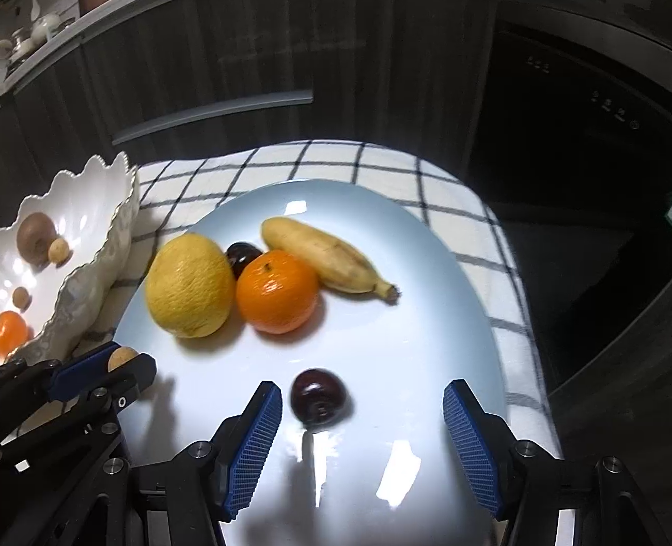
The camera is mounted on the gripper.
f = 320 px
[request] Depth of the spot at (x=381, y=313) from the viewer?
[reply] 19.0 centimeters
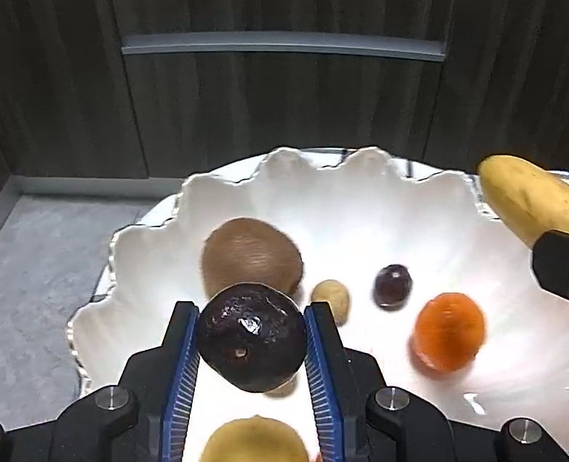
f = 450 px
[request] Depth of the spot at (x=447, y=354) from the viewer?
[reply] 23.8 centimeters
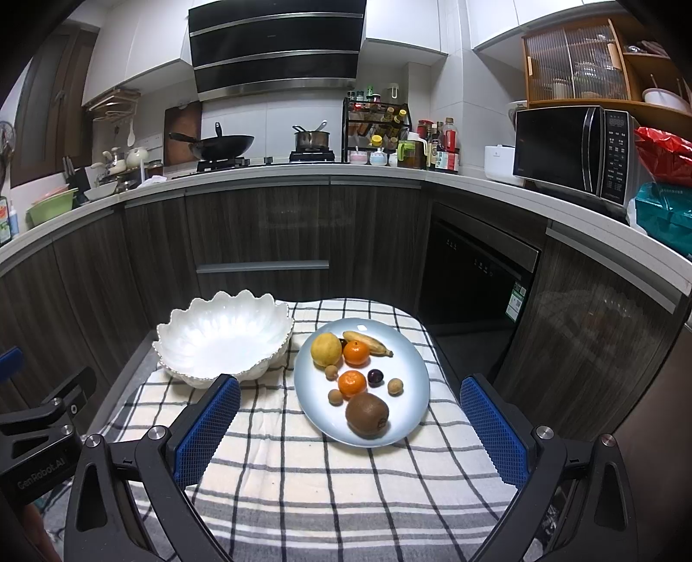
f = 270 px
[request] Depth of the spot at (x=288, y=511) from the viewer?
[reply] 23.9 centimeters
